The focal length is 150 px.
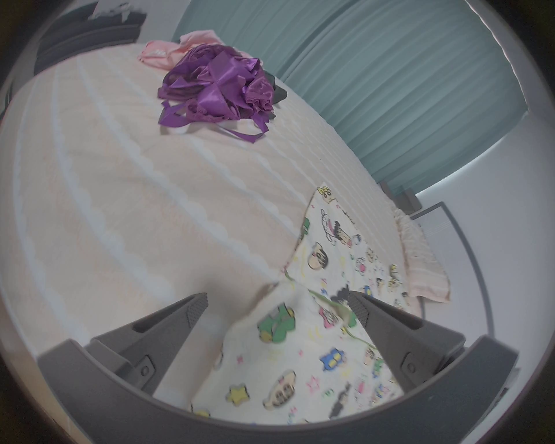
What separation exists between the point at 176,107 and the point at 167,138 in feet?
0.200

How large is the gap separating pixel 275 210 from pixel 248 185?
50mm

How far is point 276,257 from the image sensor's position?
175mm

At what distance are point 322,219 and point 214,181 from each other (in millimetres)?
185

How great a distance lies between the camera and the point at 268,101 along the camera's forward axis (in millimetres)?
260

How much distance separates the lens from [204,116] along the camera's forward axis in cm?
17.9

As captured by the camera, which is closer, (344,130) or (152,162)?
(152,162)

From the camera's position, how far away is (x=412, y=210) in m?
1.122

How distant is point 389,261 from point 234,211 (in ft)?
1.832

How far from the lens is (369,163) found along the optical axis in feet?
4.079

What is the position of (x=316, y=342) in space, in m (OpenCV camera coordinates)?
(0.048, 0.146, 0.147)

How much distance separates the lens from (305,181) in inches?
11.61

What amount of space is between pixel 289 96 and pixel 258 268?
90.7 cm

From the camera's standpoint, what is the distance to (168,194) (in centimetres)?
12.8

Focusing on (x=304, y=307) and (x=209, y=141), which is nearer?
(x=304, y=307)

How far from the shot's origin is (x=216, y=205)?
0.516 feet

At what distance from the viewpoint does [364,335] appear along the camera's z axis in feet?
0.663

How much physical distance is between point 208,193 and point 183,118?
0.387 feet

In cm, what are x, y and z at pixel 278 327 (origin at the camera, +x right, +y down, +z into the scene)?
(0.2, 10.8, 13.3)

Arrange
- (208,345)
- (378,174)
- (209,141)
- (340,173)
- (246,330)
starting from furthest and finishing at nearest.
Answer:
(378,174), (340,173), (209,141), (246,330), (208,345)

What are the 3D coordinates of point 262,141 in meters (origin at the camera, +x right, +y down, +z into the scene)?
(-0.028, -0.158, 0.272)

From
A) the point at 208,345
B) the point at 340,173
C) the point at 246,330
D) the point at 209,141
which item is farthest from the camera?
the point at 340,173
